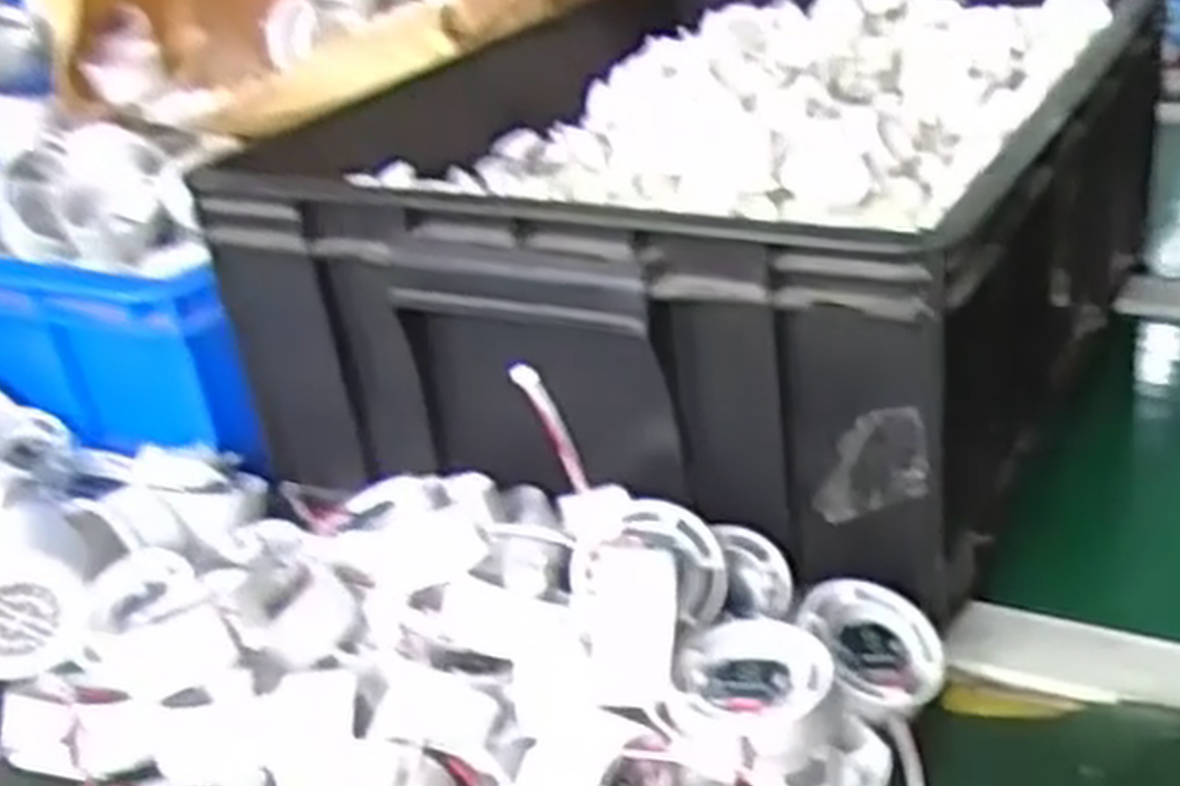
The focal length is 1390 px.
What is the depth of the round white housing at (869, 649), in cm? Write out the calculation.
Opposite edges: (820, 583), (916, 715)
Physical size ≈ 6.0 cm
Size in the image = √((916 - 820)² + (715 - 583)²) = 163 px
Distance = focal length × physical size / size in the image = 1390 × 6.0 / 163 = 51.2 cm
